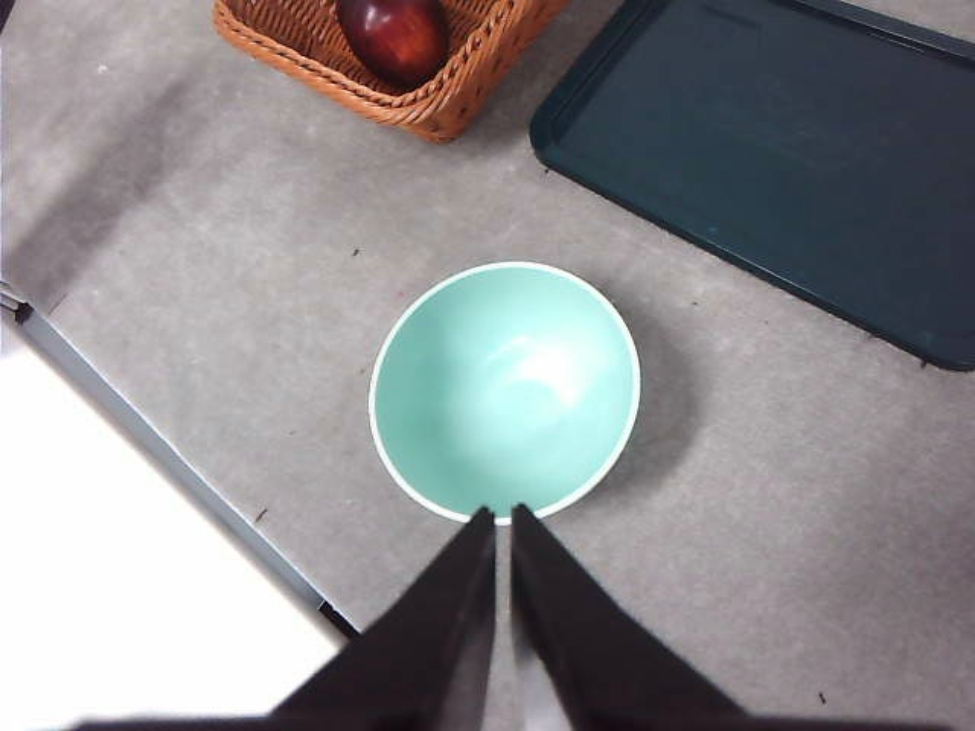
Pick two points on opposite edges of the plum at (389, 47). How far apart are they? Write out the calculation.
Actual size ~ 5.8 cm
Edges: (349, 47), (448, 47)
Size in the image = 448 - 349 = 99 px
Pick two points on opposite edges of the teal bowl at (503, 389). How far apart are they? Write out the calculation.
Actual size ~ 11.6 cm
Edges: (369, 398), (640, 382)
Size in the image = sqrt((640 - 369)**2 + (398 - 382)**2) = 271 px
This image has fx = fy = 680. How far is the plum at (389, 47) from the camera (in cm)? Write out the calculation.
Depth = focal length * actual size / size in the image = 680 * 5.8 / 99 = 39.8 cm
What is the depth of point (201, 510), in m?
0.37
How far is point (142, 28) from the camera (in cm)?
53.5
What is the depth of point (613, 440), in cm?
28.5
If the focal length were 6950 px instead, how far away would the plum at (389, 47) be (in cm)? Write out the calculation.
Depth = focal length * actual size / size in the image = 6950 * 5.8 / 99 = 407.2 cm
